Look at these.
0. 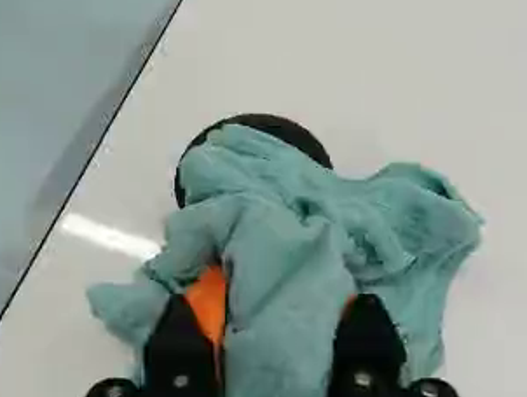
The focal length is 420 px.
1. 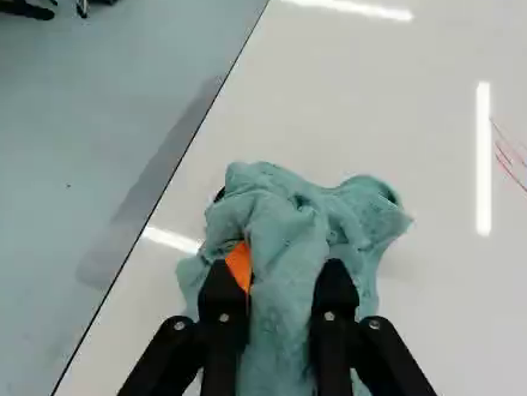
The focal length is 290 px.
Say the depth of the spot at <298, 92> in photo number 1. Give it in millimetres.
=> 342 mm
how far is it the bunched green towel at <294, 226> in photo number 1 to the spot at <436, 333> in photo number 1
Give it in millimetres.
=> 147 mm
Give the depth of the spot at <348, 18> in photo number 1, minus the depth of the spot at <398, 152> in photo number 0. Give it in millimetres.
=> 171 mm
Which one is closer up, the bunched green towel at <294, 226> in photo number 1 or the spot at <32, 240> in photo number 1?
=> the bunched green towel at <294, 226> in photo number 1
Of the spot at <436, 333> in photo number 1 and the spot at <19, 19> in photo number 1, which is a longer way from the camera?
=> the spot at <19, 19> in photo number 1
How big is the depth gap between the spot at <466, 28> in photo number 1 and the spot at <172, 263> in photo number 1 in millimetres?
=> 161 mm
